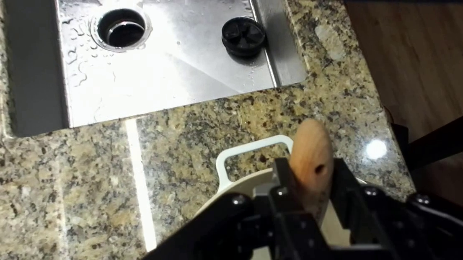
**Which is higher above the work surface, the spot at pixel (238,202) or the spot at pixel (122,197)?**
The spot at pixel (238,202)

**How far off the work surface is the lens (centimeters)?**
About 38.4 centimeters

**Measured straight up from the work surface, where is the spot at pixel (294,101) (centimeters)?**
About 0.0 centimeters

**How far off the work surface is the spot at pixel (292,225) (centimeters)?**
About 28.3 centimeters

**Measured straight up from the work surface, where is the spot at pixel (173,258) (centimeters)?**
About 28.3 centimeters

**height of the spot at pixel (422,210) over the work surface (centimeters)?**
About 26.8 centimeters

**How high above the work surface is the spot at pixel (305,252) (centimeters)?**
About 29.4 centimeters

